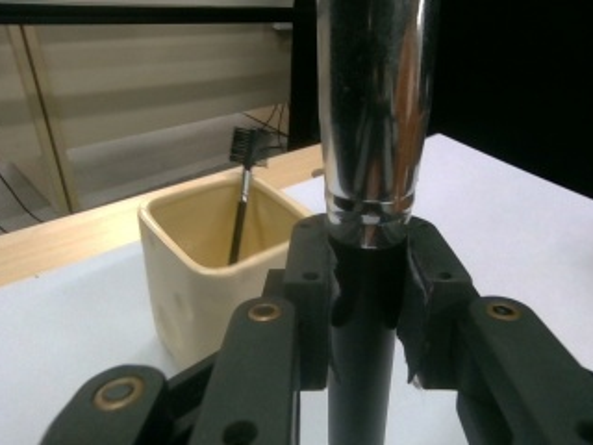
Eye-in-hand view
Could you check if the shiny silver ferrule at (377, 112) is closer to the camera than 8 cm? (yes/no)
Yes
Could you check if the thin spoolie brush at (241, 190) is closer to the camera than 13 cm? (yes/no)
No
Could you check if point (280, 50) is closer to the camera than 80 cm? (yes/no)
No
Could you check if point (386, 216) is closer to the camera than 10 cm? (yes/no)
Yes
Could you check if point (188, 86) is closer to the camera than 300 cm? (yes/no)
Yes
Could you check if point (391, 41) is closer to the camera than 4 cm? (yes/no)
No
